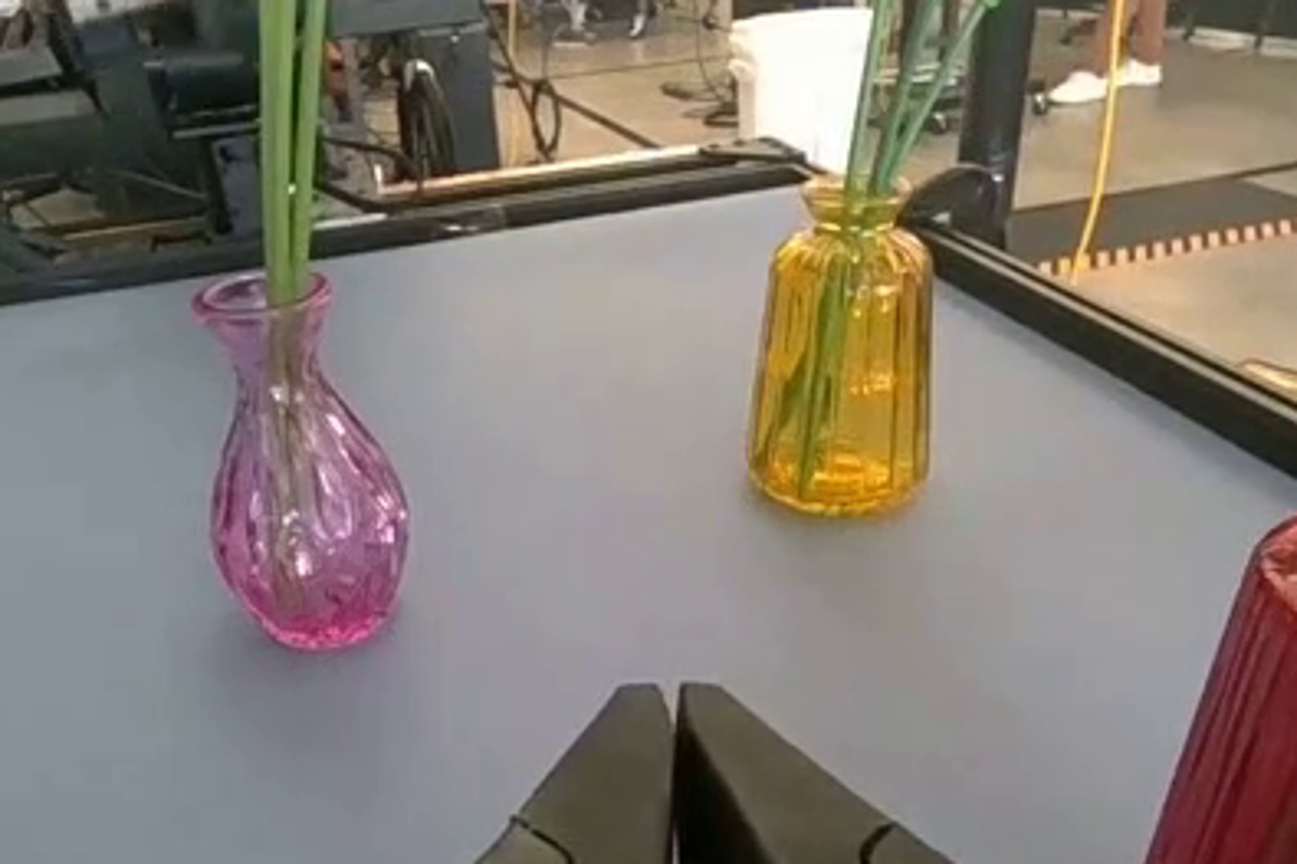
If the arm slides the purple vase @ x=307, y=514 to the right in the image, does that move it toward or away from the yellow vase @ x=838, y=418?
toward

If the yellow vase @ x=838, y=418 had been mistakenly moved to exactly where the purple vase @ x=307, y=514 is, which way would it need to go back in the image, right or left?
right

